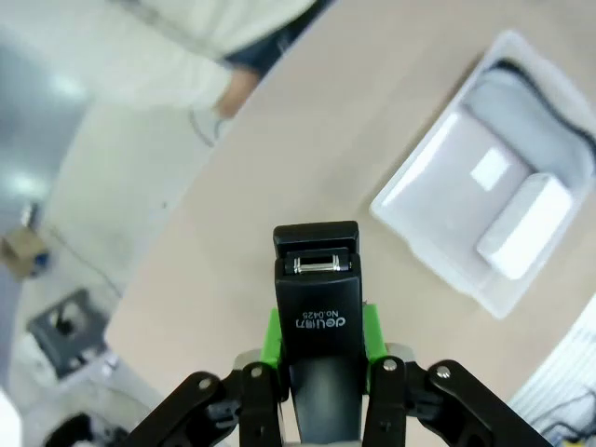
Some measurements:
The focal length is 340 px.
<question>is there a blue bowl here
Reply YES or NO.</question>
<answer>NO.</answer>
<question>Point to a black stapler, then give the depth in millimetres.</question>
<answer>(318, 308), 106 millimeters</answer>
